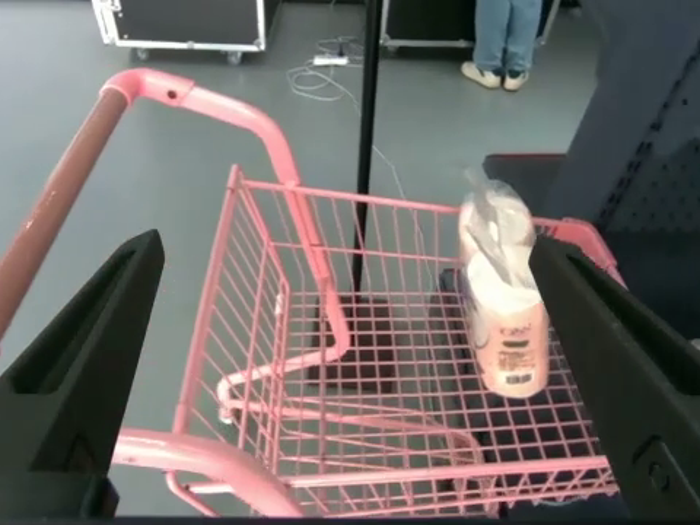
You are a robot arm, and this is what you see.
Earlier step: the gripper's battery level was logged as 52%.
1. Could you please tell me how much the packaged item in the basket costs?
Sorry, I can't tell from the photo.
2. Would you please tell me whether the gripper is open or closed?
It is open.
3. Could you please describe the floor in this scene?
The floor is a smooth, plain grey surface indoors.
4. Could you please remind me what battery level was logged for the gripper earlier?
The gripper's battery level was logged as 52%.
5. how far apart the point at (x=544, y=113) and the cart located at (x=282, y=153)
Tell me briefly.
Roughly 6.5ft.
